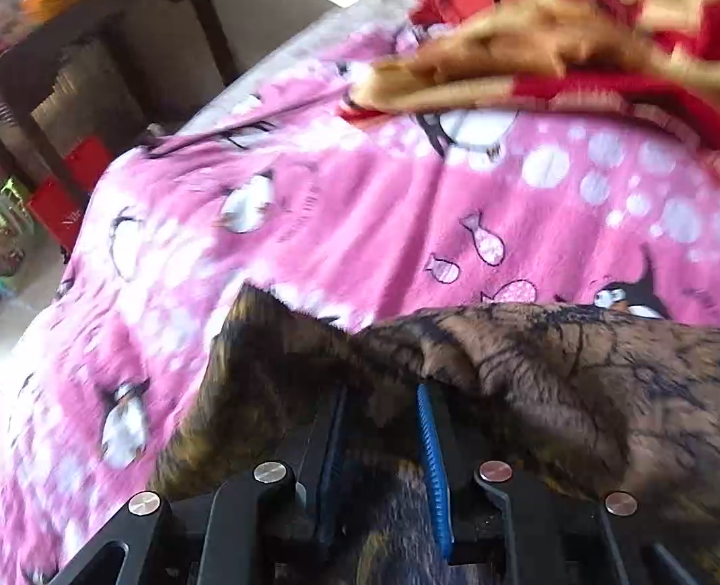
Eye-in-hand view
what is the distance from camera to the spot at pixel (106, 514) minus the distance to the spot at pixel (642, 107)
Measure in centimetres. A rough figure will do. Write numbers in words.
Two centimetres.
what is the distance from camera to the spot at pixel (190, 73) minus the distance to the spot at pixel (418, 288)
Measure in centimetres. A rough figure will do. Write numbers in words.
One hundred thirty-six centimetres.
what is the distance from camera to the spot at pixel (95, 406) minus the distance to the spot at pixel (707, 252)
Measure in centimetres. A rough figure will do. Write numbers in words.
Six centimetres.
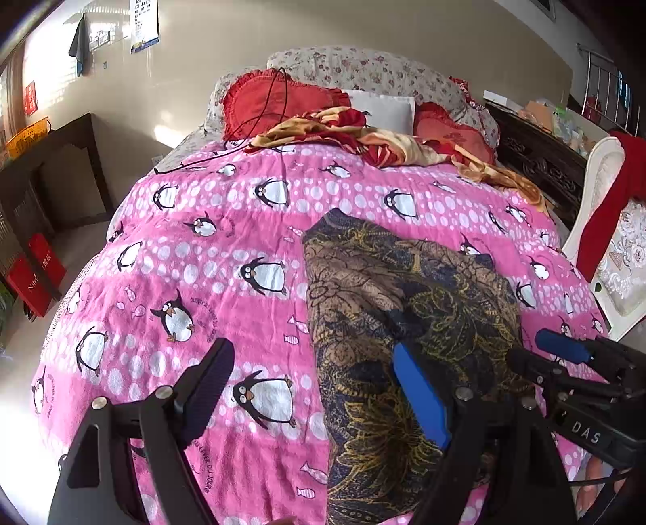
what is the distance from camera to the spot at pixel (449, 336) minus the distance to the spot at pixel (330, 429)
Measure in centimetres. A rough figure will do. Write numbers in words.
Four centimetres.
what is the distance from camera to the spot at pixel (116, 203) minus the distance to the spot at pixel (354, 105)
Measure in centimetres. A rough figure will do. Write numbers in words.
Fifty-nine centimetres.
